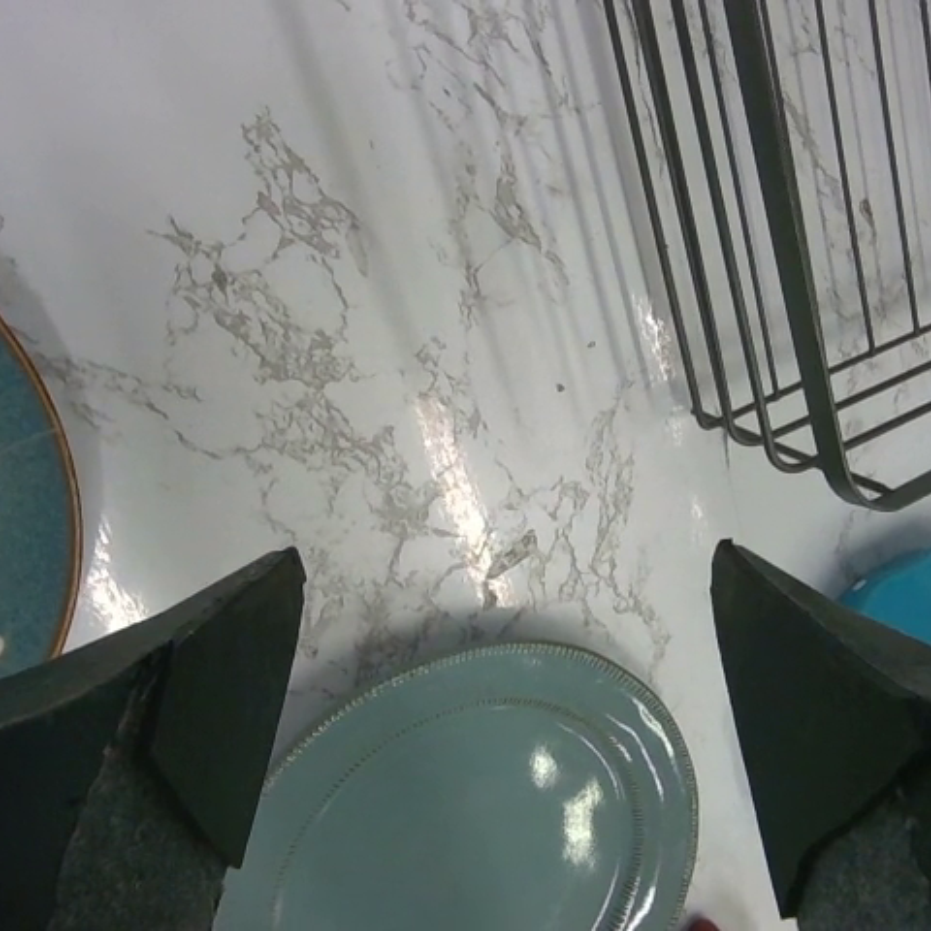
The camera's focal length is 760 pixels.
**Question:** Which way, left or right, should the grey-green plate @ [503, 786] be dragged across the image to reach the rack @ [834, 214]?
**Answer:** Right.

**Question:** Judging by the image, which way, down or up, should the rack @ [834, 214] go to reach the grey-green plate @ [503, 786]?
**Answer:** Down.

